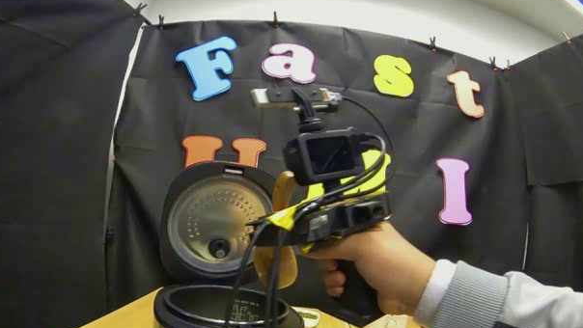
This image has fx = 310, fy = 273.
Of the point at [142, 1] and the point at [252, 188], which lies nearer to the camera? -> point at [252, 188]
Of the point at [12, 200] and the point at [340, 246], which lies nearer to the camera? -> point at [340, 246]
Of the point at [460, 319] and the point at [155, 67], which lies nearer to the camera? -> point at [460, 319]
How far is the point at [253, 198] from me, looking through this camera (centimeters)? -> 55.8
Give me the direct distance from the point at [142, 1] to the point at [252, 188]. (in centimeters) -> 152.9
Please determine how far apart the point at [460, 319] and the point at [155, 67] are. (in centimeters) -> 140.9
